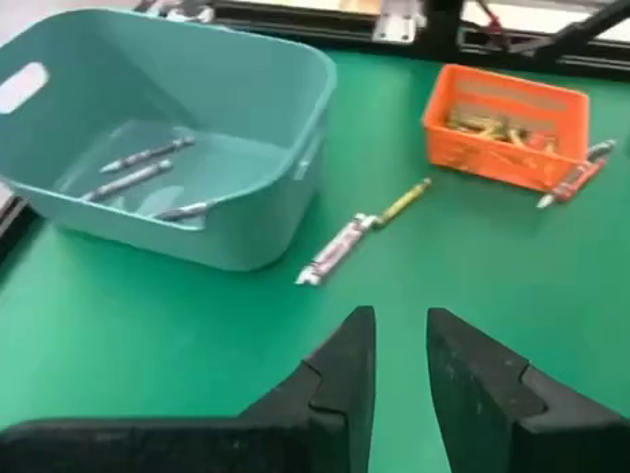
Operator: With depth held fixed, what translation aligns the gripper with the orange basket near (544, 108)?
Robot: Centering the claw on the orange basket means moving it 18.6 cm to the right and 3.7 cm up.
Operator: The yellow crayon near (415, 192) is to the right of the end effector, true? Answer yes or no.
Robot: Yes
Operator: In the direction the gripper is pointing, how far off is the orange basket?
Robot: Depth-wise, along the approach, the orange basket lies in front of the fingers by 40.4 cm.
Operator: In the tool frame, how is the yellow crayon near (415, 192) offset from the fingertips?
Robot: The TCP reaches the yellow crayon near (415, 192) after a tool-frame translation of 4.0 cm to the right, 4.1 cm down and 33.1 cm forward.
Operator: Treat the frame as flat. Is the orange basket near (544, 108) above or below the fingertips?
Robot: The orange basket near (544, 108) appears above the fingertips in the frame.
